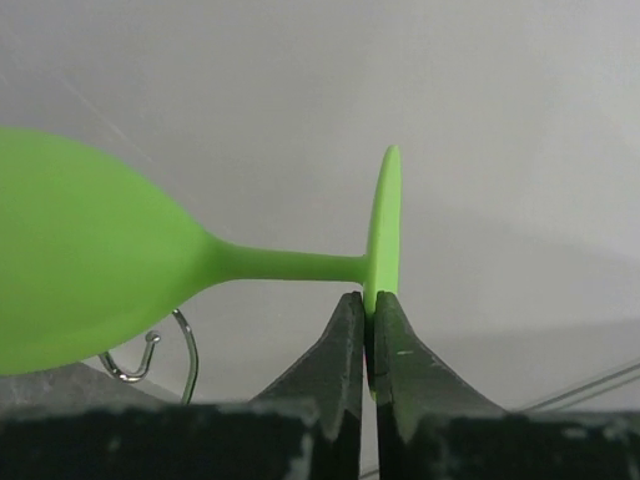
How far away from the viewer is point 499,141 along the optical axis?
21.81 inches

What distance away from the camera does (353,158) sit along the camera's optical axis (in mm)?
543

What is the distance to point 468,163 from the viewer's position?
0.569 meters

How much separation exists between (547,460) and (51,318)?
151mm

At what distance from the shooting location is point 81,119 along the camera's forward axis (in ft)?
1.542

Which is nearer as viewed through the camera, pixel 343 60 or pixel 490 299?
pixel 343 60

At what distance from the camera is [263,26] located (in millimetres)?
434

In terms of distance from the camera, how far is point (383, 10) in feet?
1.431

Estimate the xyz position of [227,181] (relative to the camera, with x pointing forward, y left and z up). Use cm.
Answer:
(54.0, 8.8, 5.7)

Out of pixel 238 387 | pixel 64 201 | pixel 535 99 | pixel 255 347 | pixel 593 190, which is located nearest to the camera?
pixel 64 201

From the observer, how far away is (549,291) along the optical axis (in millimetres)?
764

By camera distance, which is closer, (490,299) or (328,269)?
(328,269)

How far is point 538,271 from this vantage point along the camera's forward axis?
727 millimetres

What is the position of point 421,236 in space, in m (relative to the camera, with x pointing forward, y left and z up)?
(0.641, -0.123, 0.005)

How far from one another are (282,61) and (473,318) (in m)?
0.495

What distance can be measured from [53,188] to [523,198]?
1.839 feet

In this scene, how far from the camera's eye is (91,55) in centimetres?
43.3

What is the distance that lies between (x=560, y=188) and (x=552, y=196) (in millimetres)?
14

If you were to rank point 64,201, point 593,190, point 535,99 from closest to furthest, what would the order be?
1. point 64,201
2. point 535,99
3. point 593,190

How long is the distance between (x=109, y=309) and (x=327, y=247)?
47.4 cm

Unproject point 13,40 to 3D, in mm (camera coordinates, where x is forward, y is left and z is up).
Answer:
(418, 222, 146)

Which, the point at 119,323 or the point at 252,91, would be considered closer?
the point at 119,323

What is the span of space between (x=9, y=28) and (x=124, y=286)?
1.131 feet
